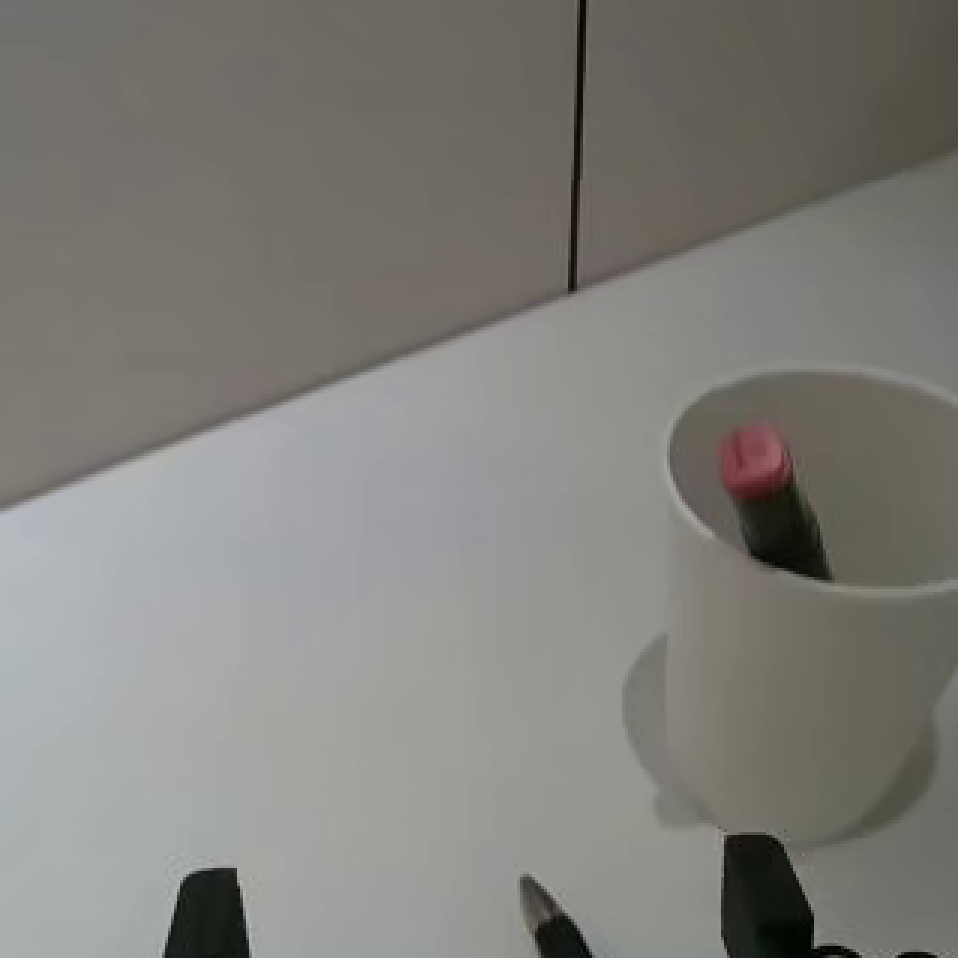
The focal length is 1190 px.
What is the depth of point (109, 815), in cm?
33.6
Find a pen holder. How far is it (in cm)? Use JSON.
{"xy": [806, 683], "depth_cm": 26.8}
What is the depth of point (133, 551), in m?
0.426
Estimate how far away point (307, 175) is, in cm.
45.2
